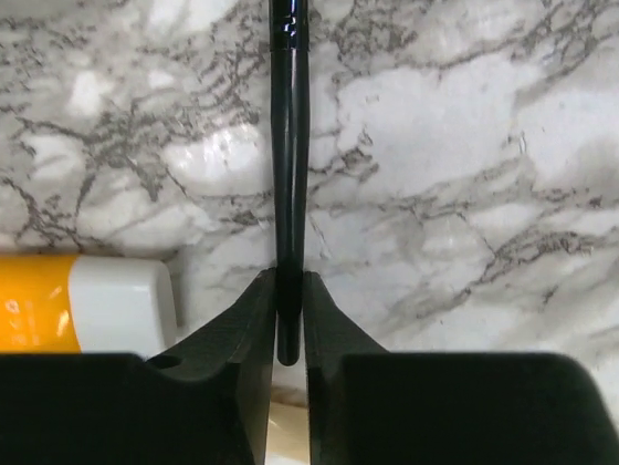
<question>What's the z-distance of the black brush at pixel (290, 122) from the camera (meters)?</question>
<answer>It's roughly 0.125 m from the lens.</answer>
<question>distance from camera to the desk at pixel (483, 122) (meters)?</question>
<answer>About 0.141 m.</answer>
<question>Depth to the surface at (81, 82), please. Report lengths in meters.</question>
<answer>Somewhere near 0.135 m.</answer>
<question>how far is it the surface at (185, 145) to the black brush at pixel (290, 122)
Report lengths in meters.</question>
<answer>They're about 0.038 m apart.</answer>
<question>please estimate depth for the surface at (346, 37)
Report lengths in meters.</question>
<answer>Estimated at 0.133 m.</answer>
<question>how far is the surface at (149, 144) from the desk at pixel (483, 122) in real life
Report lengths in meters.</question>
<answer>Around 0.109 m, point to point.</answer>
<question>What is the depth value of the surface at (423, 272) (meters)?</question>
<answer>0.154 m or so.</answer>
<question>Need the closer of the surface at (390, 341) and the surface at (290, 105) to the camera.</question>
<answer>The surface at (290, 105) is closest.</answer>
